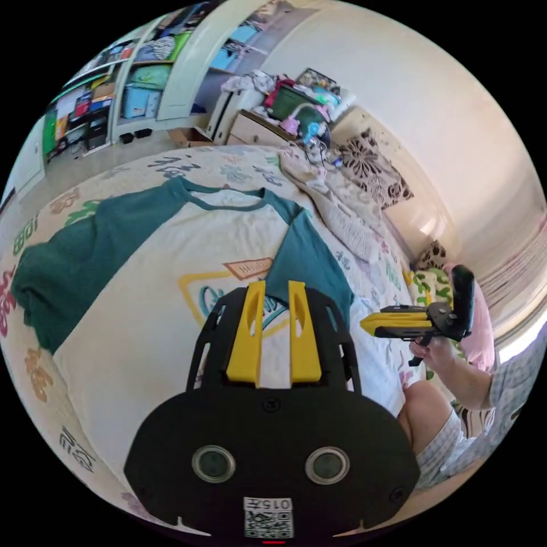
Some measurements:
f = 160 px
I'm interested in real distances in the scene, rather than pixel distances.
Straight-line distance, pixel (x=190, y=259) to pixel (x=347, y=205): 825 mm.
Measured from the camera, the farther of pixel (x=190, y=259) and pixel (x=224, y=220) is pixel (x=224, y=220).
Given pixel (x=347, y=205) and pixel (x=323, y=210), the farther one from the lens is pixel (x=347, y=205).
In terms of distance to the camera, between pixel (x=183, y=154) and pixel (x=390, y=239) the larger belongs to pixel (x=390, y=239).
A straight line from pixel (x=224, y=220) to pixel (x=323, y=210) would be 327 mm long.
